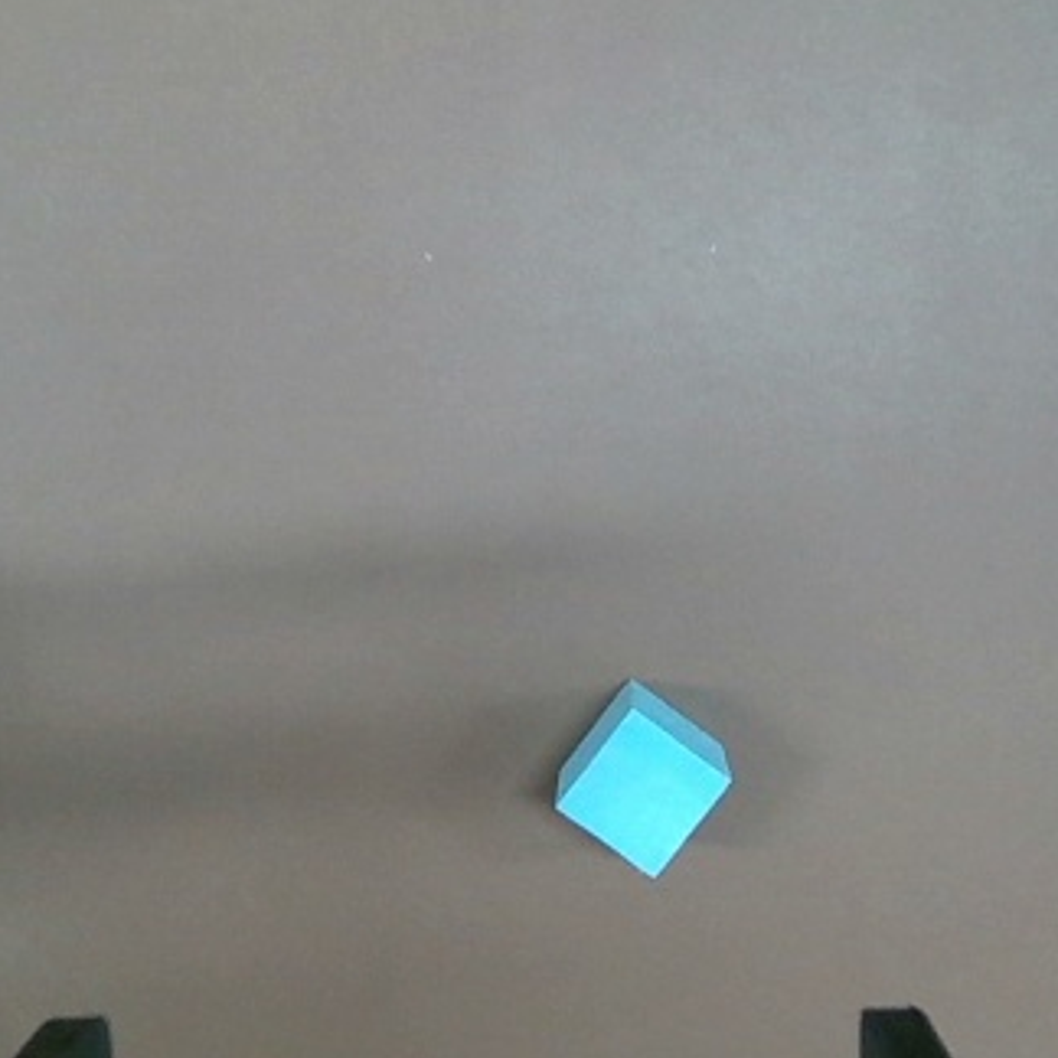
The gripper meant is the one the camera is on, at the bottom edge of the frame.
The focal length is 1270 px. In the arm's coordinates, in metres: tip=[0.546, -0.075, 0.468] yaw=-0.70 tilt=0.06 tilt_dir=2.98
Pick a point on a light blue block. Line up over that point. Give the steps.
Light blue block: pixel (644, 775)
Going straight down, the gripper lands at: (590, 549)
Gap right in the image ~ 0.025 m
Gap up in the image ~ -0.098 m
Image right, in the arm's axes = (cos(yaw), sin(yaw)) = (cos(-0.70), sin(-0.70)) = (0.765, -0.644)
Image up, in the arm's axes = (-sin(yaw), cos(yaw)) = (0.644, 0.765)
Move = gap right * image right + gap up * image up = 0.025 * (0.765, -0.644) + (-0.098) * (0.644, 0.765) = (-0.044, -0.091) m
Goal = tip + move = (0.546, -0.075) + (-0.044, -0.091) = (0.502, -0.166) m
Distance to move = sqrt((-0.044)**2 + (-0.091)**2) = 0.101 m
Lined up to begin with (within 0.02 m)? 0.101 >= 0.02, so no
